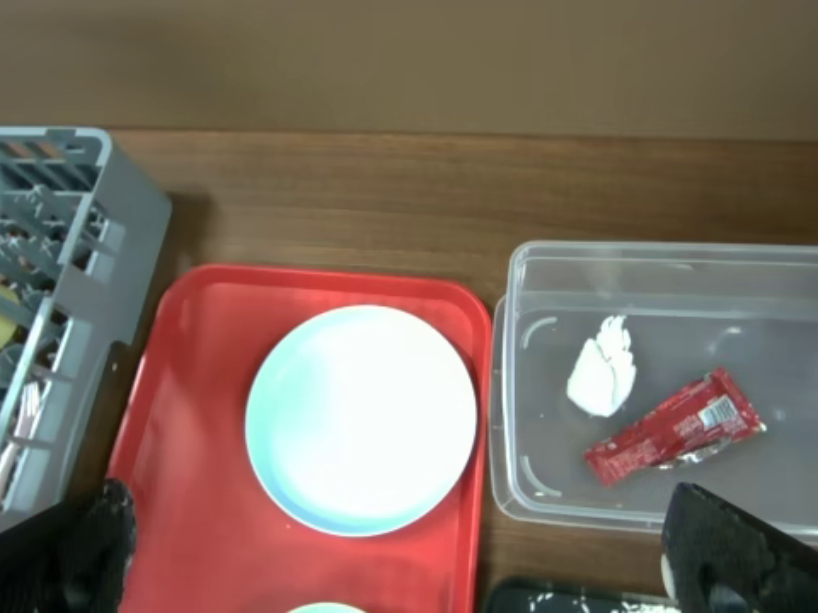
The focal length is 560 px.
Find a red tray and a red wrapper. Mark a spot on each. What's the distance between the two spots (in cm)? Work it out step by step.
Red tray: at (227, 555), depth ≈ 42.5 cm
Red wrapper: at (704, 416), depth ≈ 41.6 cm
Offset in the image plane ≈ 38.0 cm
Depth offset = 42.5 - 41.6 = 0.9 cm
Total distance = √(offset in the image plane² + depth offset²) = √(38.0² + 0.9²) = 38.0 cm
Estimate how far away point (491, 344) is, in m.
0.459
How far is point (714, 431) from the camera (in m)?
0.412
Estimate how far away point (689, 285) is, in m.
0.421
